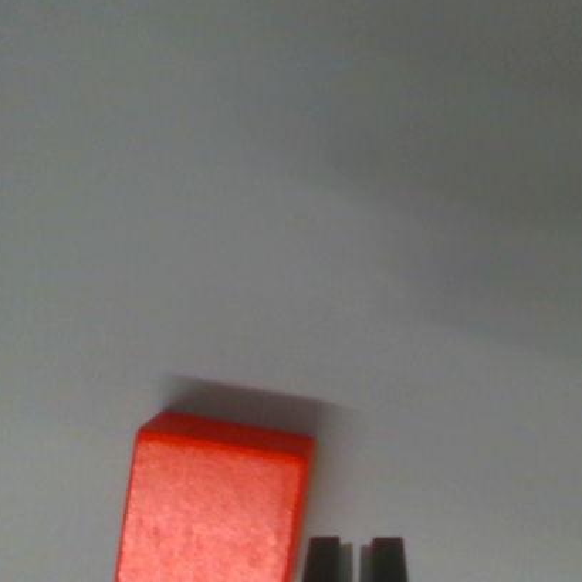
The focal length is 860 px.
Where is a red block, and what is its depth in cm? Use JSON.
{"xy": [216, 491], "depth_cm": 22.3}
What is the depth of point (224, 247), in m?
0.240
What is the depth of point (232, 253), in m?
0.240
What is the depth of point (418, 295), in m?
0.238
